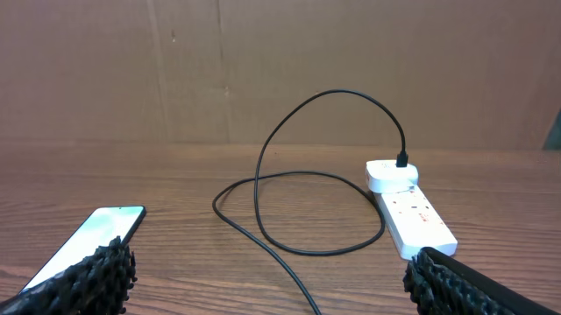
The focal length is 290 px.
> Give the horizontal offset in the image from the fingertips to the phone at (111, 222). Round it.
Left 9 inches.
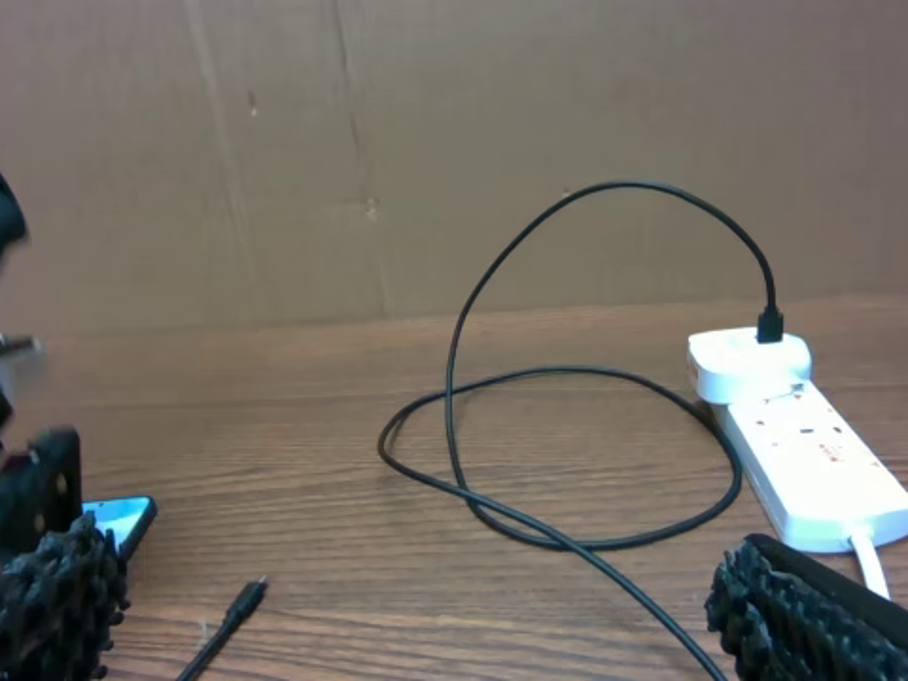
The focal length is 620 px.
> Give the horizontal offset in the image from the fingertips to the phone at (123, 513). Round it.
Left 8 inches.
